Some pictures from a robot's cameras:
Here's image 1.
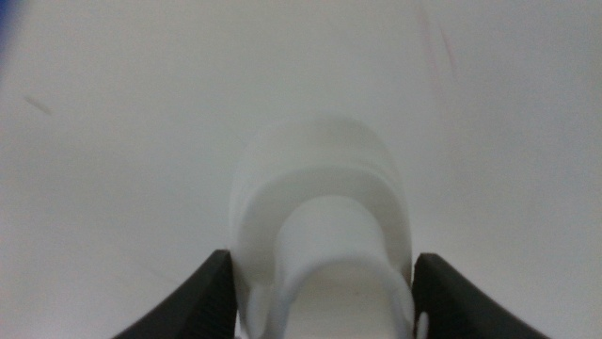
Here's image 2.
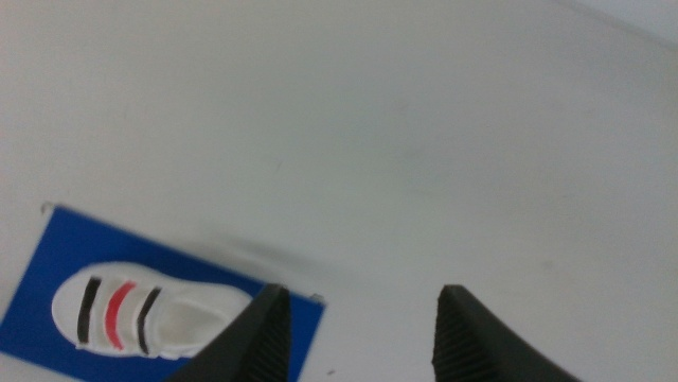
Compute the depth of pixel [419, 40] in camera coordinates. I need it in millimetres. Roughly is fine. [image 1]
It's roughly 217 millimetres from the lens.
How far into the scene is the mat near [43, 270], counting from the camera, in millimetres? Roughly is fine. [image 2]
I'd say 317 millimetres.
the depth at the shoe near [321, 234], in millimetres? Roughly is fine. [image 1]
Its depth is about 104 millimetres.
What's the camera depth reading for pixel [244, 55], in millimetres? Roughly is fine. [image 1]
It's about 208 millimetres away.
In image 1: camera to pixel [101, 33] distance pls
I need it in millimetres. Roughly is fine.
Approximately 197 millimetres.
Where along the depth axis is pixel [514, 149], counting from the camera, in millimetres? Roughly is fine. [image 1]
I'd say 235 millimetres.
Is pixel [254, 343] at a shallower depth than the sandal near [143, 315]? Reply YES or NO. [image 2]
YES
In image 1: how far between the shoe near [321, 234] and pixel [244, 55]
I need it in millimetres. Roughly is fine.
That's roughly 130 millimetres.
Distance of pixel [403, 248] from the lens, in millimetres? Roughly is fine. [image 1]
It's 224 millimetres away.
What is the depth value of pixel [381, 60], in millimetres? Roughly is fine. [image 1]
I'd estimate 217 millimetres.
